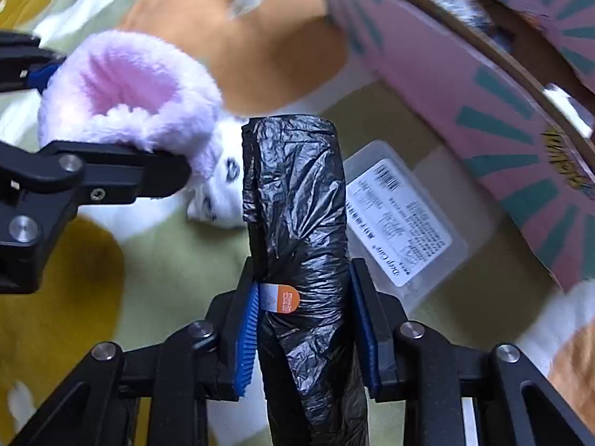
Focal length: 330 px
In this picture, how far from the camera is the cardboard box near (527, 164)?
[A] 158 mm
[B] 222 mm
[A] 158 mm
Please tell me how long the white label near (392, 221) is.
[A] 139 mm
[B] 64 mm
[B] 64 mm
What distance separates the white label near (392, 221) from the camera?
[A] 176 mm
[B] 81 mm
[A] 176 mm
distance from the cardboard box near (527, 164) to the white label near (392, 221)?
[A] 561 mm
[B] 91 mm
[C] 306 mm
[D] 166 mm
[B] 91 mm
